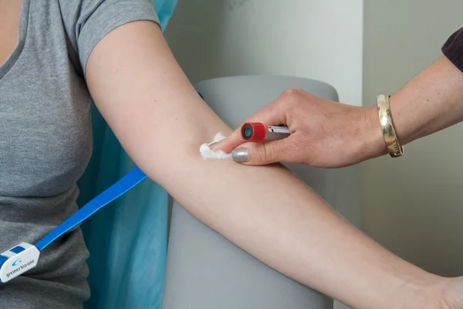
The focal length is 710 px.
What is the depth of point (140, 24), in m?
0.747
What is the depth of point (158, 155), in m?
0.704
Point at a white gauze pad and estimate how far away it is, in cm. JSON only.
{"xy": [211, 154], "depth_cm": 69.3}
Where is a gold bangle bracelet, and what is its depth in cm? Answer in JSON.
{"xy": [388, 127], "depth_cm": 70.7}
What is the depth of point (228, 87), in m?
0.774
